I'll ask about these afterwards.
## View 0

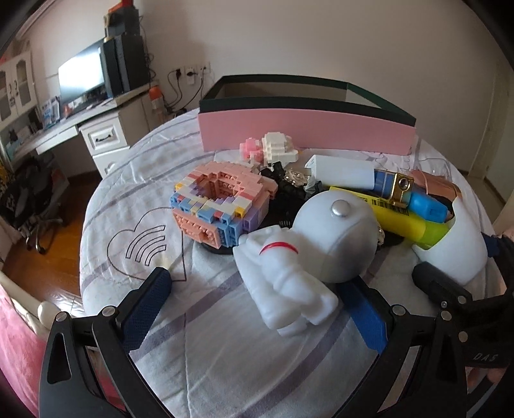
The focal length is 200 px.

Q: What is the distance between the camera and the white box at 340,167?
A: Looks like 5.1 inches.
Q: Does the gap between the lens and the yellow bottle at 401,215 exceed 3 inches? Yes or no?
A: Yes
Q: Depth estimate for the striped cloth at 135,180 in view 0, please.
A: The camera is 6.8 inches from the striped cloth at 135,180 in view 0.
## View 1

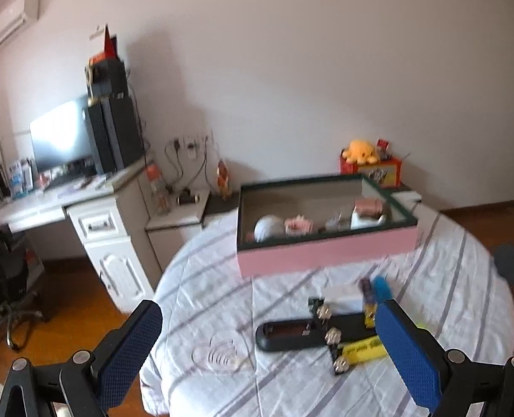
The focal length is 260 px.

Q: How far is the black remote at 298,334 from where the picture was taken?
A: About 9.7 inches from the camera.
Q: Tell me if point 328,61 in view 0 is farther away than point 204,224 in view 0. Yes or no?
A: Yes
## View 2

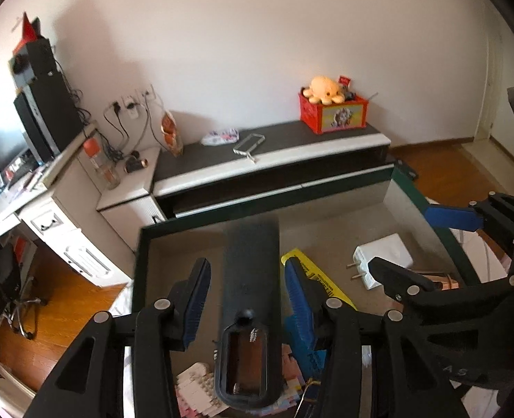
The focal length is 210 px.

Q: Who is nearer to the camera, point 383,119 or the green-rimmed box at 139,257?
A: Closer: the green-rimmed box at 139,257
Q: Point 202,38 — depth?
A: About 27.9 inches from the camera.
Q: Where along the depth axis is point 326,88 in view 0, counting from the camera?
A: Approximately 13.6 inches.
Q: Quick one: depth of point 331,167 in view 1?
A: It's about 59.1 inches away.
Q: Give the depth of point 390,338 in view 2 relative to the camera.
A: Somewhere near 2.1 inches.
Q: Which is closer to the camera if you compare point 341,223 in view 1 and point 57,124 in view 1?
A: Looks like point 341,223 in view 1.
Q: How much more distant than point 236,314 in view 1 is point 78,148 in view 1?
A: The gap is 35.7 inches.
